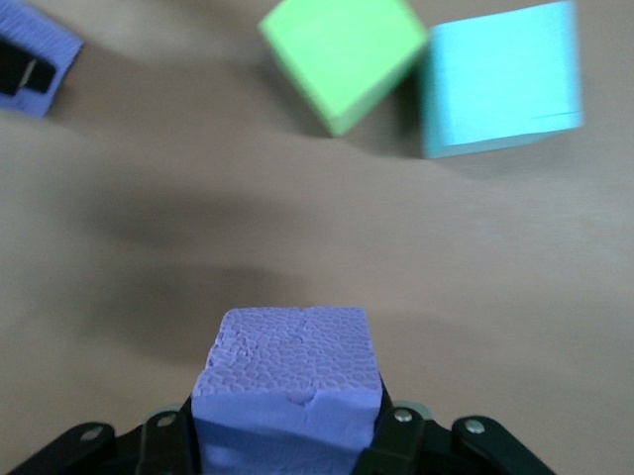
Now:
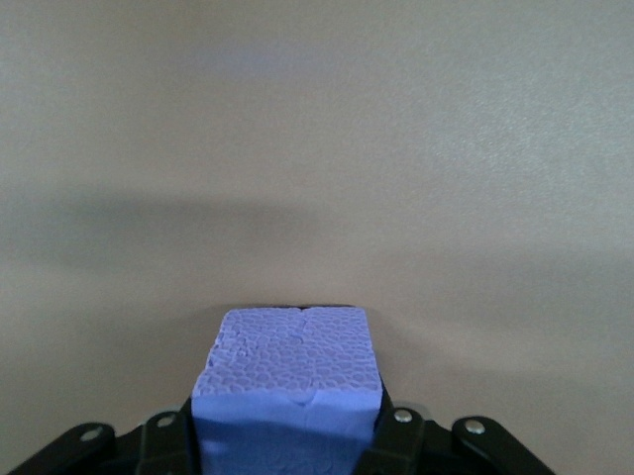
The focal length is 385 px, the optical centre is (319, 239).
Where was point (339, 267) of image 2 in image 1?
hidden
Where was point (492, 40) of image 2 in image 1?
[312, 267]
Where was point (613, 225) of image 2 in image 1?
hidden
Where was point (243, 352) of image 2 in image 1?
moved
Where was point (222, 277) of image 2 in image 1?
[139, 377]
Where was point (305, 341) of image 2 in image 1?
moved
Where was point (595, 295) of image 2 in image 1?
hidden
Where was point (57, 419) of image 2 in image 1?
[22, 449]
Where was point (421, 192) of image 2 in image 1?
hidden
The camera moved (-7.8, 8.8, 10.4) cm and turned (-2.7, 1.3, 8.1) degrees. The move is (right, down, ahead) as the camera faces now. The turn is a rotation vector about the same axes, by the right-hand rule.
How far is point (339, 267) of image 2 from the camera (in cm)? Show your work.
Same point in image 1: hidden, so can't triangulate
Depth by eye: about 17.0 cm
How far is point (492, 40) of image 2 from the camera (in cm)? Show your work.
Same point in image 1: (312, 267)
Lens distortion: small
With the camera's turn undone = (312, 267) rotated by (2.7, -1.3, -8.1) degrees = (306, 250)
Disparity in y = 250 - 40 = 210 px
Pixels from centre = 250 - 239 = 11 px
Depth = (focal length * move down - pixels from centre * move ahead) / disparity = (385 * 8.8 - 11 * 10.4) / 210 = (3388 - 114.4) / 210 = 3273.6 / 210 = 15.6 cm
